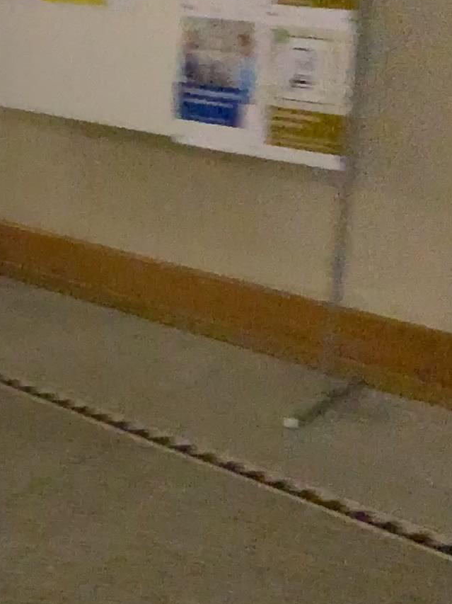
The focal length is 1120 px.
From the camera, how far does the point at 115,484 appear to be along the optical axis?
2970 mm

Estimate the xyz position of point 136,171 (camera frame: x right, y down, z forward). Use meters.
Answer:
(-0.33, -0.47, 4.15)

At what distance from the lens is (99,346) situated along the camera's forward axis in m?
3.92

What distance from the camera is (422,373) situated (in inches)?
139

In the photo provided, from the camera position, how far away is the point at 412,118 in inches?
134

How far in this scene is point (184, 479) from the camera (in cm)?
301

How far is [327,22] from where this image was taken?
320 centimetres

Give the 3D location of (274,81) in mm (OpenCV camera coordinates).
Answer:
(136, -632, 3352)

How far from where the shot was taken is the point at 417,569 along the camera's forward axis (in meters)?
2.62

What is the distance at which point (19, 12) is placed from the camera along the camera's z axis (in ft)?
12.8

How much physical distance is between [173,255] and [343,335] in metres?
0.74

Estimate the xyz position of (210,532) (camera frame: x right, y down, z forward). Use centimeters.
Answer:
(-4, 57, 276)

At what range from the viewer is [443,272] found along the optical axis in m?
3.46
